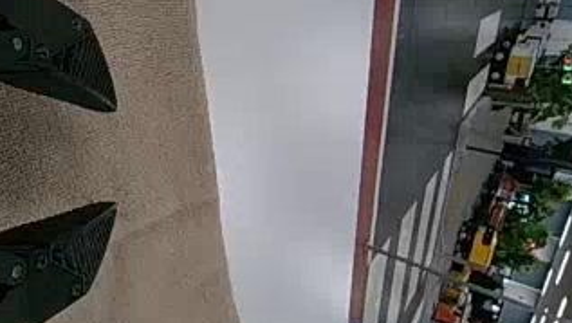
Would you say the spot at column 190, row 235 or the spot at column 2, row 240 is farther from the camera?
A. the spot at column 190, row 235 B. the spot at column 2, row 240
A
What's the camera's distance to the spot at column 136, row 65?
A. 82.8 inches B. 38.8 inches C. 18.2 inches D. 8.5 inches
D
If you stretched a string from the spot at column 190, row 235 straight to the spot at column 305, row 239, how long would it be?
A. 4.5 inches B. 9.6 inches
B
